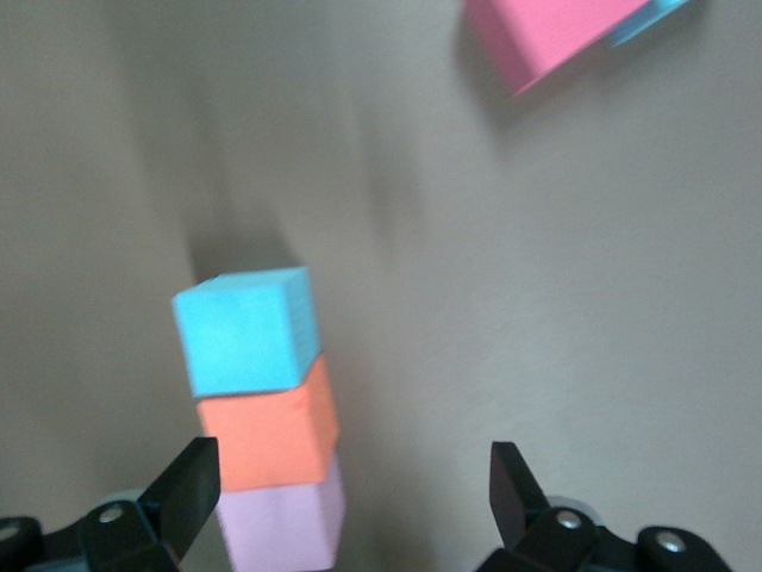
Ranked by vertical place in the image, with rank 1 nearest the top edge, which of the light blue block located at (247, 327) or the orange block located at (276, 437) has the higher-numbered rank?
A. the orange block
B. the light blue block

A.

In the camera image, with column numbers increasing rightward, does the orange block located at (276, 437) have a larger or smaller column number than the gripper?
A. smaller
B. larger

A.

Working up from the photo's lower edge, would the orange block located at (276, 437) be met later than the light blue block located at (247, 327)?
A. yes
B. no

B.

